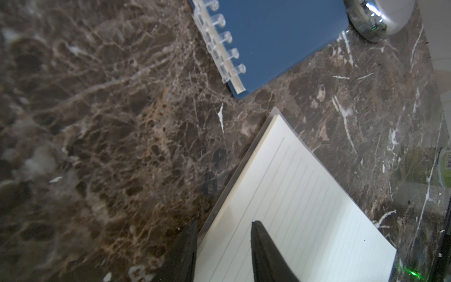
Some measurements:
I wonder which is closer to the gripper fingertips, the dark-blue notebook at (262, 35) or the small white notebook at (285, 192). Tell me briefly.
Closest is the small white notebook.
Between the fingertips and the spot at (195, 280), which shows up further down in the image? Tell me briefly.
In the image, the spot at (195, 280) appears further down.
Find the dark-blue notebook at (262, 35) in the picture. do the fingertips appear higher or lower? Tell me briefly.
The fingertips are lower in the picture.
